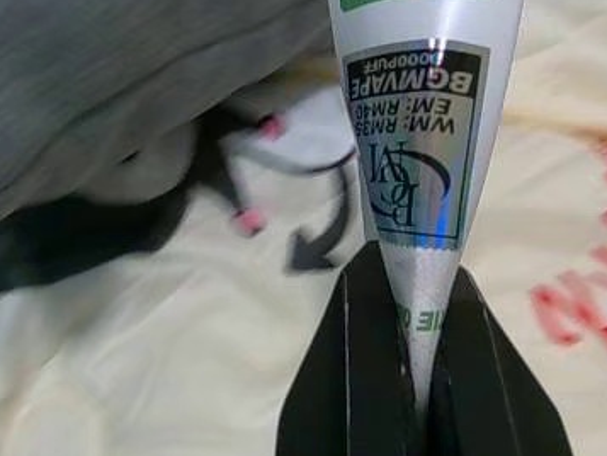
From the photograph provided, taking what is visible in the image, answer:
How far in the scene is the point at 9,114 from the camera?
14.0 cm

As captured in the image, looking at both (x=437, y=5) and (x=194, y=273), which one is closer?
(x=437, y=5)

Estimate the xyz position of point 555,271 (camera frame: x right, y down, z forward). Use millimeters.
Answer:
(84, 14, 227)

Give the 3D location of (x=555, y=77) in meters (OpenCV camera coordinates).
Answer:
(0.098, -0.059, 0.261)

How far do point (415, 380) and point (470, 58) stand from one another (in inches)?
1.46

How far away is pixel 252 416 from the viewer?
0.631 ft

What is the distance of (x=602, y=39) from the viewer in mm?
270

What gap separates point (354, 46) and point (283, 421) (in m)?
0.045

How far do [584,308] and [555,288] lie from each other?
1.1cm

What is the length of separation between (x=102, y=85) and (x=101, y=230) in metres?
0.068

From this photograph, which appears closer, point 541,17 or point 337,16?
point 337,16

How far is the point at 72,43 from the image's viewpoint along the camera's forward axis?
0.142m

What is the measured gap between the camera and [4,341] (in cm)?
19.8

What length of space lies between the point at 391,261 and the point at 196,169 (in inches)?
5.79

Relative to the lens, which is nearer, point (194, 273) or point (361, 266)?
point (361, 266)

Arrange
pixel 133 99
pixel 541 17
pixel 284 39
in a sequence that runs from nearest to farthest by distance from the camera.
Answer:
pixel 133 99 < pixel 284 39 < pixel 541 17

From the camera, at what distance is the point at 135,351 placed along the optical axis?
20.2cm

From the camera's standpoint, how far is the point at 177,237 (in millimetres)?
213

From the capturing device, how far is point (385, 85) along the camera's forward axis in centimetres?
8.2

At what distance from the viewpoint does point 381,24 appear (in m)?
0.081

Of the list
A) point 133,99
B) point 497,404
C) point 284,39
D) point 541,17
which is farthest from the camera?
point 541,17

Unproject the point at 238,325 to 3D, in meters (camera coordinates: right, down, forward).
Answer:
(-0.018, 0.028, 0.204)

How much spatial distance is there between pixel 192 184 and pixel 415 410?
0.153m
